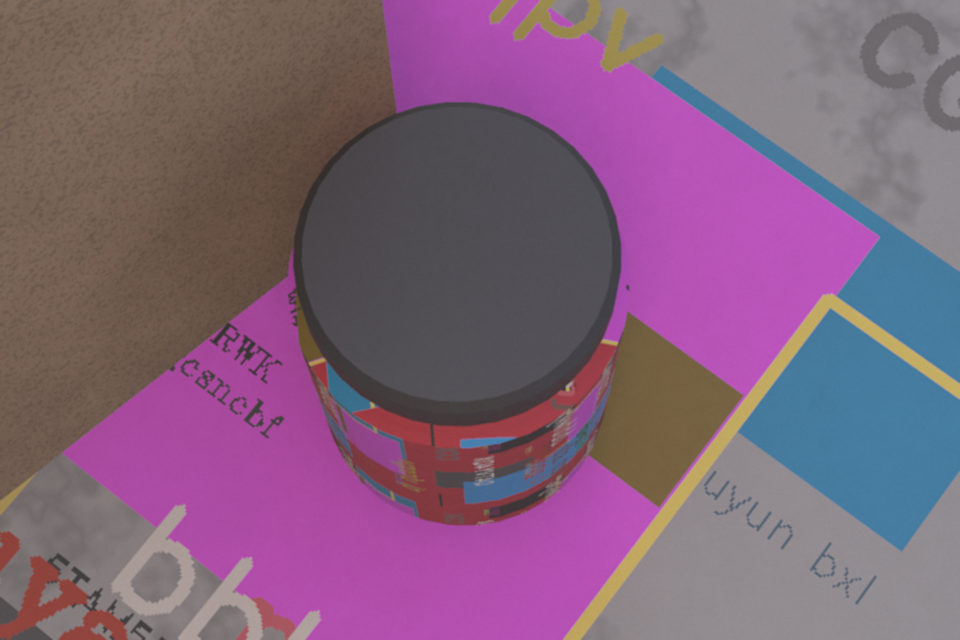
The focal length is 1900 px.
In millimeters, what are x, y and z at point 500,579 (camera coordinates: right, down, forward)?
(5, 66, 483)

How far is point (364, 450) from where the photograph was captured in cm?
43.1

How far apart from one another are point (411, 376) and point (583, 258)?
0.140ft

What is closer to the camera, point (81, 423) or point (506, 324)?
point (506, 324)

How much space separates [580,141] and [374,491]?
113 mm

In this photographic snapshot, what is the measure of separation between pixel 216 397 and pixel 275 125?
0.102 m

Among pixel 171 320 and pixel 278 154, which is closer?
pixel 278 154

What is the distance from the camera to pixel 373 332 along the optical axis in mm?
382

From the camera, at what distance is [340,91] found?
431 mm

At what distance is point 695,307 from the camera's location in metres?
0.503

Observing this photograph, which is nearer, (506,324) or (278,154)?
(506,324)

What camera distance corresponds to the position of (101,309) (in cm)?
43.5

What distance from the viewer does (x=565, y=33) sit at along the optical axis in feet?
1.726

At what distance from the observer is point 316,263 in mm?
386

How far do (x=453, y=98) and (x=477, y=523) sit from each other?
0.120 m

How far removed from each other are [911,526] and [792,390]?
0.046 meters

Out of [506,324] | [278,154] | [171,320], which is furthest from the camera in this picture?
[171,320]

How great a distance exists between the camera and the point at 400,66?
52.4 centimetres

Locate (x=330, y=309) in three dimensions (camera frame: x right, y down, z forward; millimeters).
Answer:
(-30, -2, 384)

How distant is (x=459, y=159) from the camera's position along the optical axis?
392 mm

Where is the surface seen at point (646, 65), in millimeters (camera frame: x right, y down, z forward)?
(46, -70, 523)

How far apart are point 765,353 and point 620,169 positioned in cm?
6.4

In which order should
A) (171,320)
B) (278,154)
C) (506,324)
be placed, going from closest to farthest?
1. (506,324)
2. (278,154)
3. (171,320)
